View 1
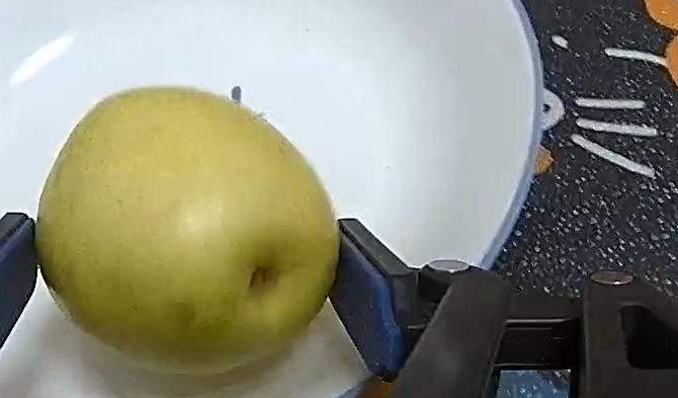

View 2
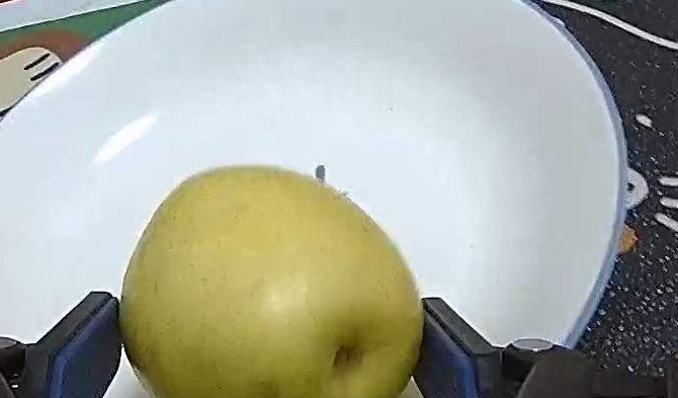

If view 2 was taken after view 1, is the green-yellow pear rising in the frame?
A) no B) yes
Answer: A
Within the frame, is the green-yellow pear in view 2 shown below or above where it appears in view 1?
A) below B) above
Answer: A
